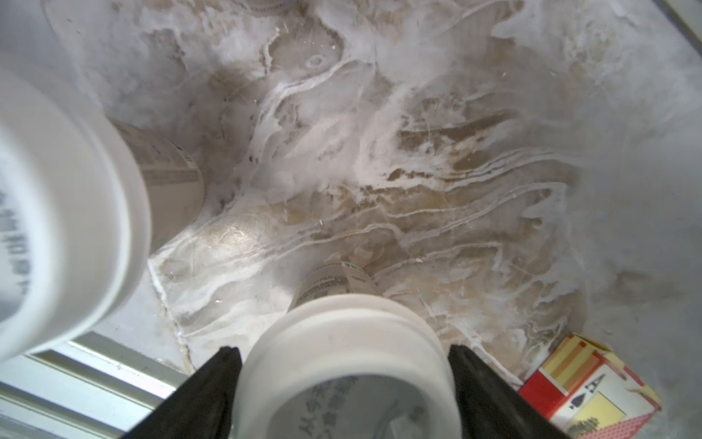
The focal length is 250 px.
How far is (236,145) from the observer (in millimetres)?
124

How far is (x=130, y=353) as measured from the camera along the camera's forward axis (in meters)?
0.14

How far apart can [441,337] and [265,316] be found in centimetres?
11.1

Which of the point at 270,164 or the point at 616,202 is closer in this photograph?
the point at 270,164

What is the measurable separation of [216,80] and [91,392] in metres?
0.18

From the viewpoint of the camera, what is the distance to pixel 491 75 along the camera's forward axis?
13.0 centimetres

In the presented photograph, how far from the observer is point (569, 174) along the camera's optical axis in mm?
145

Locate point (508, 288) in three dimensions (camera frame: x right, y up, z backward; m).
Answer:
(0.103, -0.041, -0.156)

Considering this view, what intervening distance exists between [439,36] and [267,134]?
9.8cm

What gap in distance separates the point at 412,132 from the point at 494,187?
0.06 meters

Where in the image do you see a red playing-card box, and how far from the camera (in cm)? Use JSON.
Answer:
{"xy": [588, 388], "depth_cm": 15.2}

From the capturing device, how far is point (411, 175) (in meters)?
0.14

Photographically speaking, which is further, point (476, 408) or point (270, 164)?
point (270, 164)

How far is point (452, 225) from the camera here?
14.4cm

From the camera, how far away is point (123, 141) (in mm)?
62

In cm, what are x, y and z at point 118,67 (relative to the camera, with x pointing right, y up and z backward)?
(-10.5, 6.5, -11.3)

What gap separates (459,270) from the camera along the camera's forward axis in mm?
150

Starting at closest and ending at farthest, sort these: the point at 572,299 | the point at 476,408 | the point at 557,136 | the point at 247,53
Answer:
the point at 476,408
the point at 247,53
the point at 557,136
the point at 572,299
